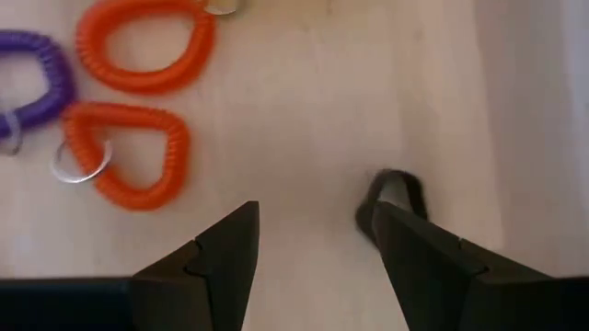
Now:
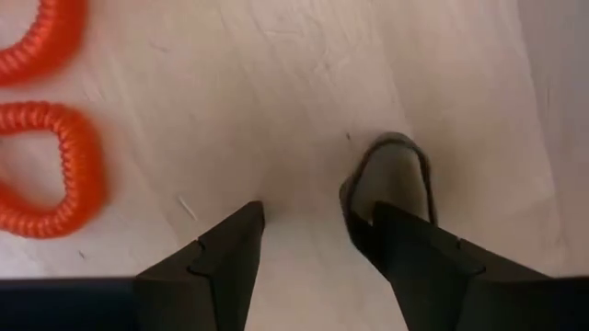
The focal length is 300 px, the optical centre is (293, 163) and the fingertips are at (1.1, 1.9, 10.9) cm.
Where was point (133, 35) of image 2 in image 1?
[234, 77]
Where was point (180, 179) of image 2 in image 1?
[240, 182]
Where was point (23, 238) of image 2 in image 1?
[118, 208]
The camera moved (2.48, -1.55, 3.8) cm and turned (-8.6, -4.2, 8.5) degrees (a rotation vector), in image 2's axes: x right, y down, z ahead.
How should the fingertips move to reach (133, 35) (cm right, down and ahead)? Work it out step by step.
In image 1: (234, 77)
Lens distortion: small
Without the rotation = (234, 77) rotated by (8.6, 4.2, -8.5) degrees = (238, 36)
Shift in x = 238 - 133 = 105 px
Pixels from centre = 238 - 293 = -55 px
Depth = (focal length * move right - pixels from centre * move ahead) / shift = (300 * 2.48 - (-55) * 3.8) / 105 = (744 - (-209)) / 105 = 953 / 105 = 9.1 cm
Right of the camera = (x - centre x) * depth / focal length = (133 - 293) * 9.1 / 300 = -4.9 cm
Down from the camera = (y - centre y) * depth / focal length = (35 - 163) * 9.1 / 300 = -3.9 cm
Offset = (right, down, depth) - fingertips = (-4.9, -3.9, 9.1) - (1.1, 1.9, 10.9) = (-6.0, -5.8, -1.8) cm
Between the fingers? no
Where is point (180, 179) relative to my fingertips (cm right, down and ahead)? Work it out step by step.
In image 1: (240, 182)
Lens distortion: small
Without the rotation = (240, 182) rotated by (8.6, 4.2, -8.5) degrees = (262, 143)
Shift in x = 262 - 180 = 82 px
Pixels from centre = 262 - 293 = -31 px
Depth = (focal length * move right - pixels from centre * move ahead) / shift = (300 * 2.48 - (-31) * 3.8) / 82 = (744 - (-117.8)) / 82 = 861.8 / 82 = 10.5 cm
Right of the camera = (x - centre x) * depth / focal length = (180 - 293) * 10.5 / 300 = -4.0 cm
Down from the camera = (y - centre y) * depth / focal length = (179 - 163) * 10.5 / 300 = 0.6 cm
Offset = (right, down, depth) - fingertips = (-4.0, 0.6, 10.5) - (1.1, 1.9, 10.9) = (-5.1, -1.3, -0.4) cm
Between the fingers? no
